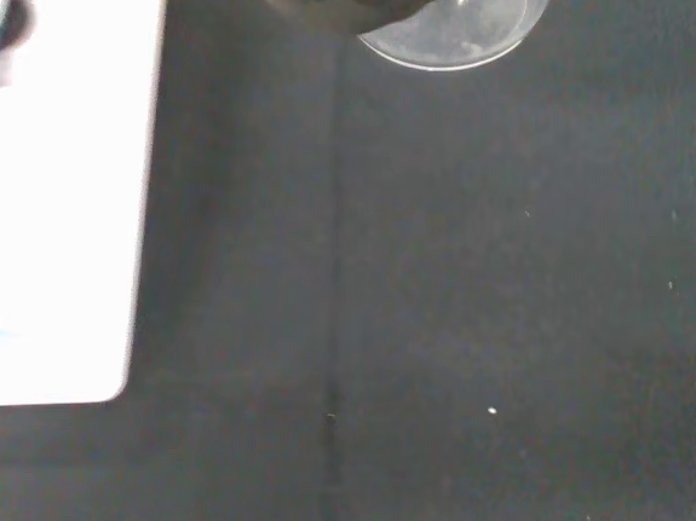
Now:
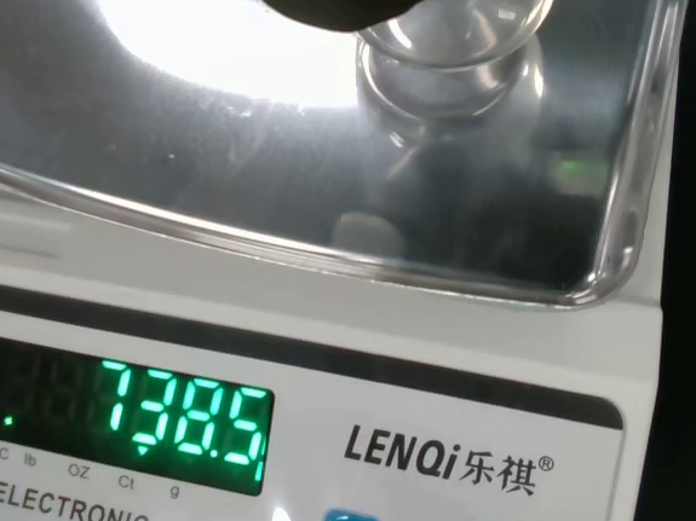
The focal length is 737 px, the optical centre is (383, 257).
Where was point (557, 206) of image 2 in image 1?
out of view
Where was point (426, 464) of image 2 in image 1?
out of view
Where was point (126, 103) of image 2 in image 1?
out of view
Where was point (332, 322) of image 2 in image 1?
out of view
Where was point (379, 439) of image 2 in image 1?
out of view
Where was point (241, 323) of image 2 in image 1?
out of view
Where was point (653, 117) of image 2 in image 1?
out of view
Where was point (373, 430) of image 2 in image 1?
out of view
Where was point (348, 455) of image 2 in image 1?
out of view
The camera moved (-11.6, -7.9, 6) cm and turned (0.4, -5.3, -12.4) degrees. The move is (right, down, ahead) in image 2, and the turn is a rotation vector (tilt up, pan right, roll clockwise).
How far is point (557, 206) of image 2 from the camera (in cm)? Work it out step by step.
Match in image 1: out of view, so can't triangulate
Depth by eye ~ 15.8 cm
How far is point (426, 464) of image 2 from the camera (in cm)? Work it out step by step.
Match in image 1: out of view, so can't triangulate
Depth by eye ~ 16.4 cm
